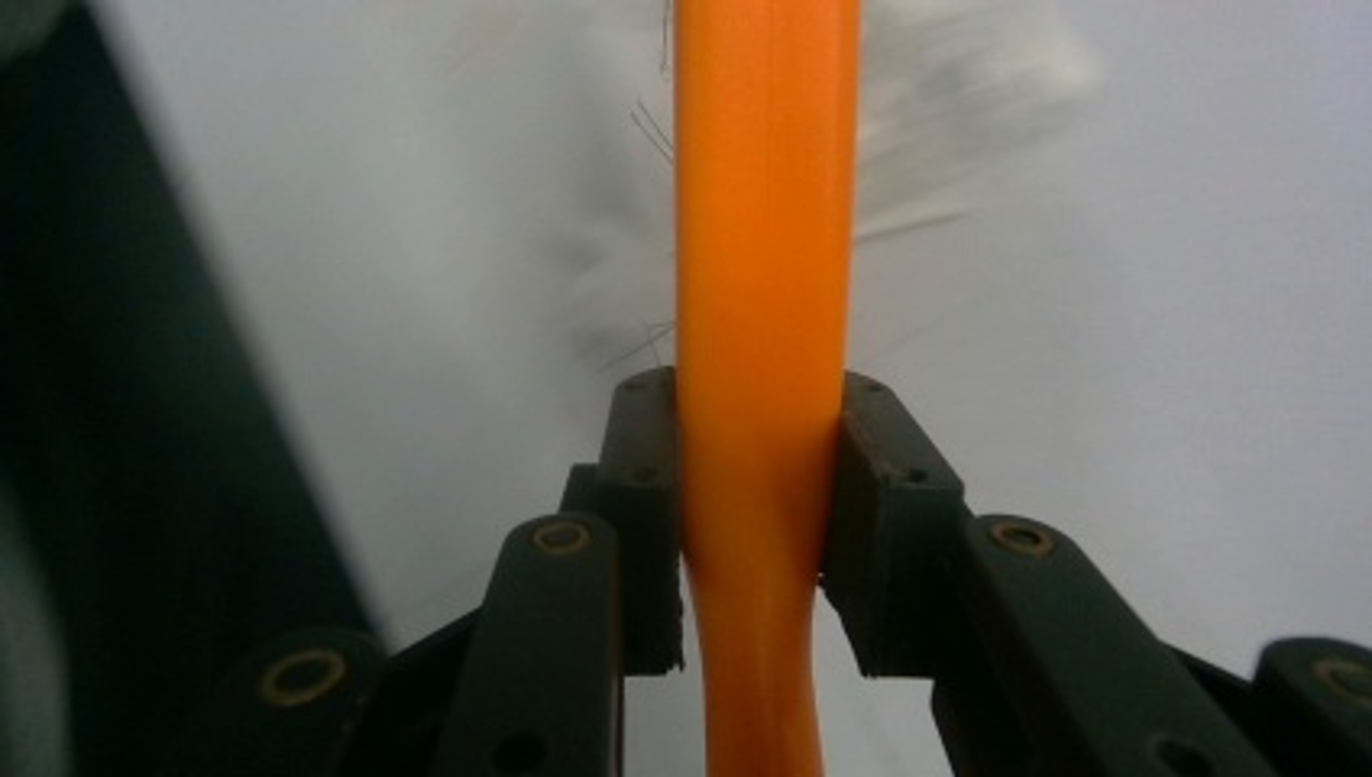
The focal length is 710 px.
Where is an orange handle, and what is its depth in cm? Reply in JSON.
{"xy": [765, 50], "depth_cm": 7.8}
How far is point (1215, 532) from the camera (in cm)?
20.2
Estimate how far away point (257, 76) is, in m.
0.226
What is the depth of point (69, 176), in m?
0.221
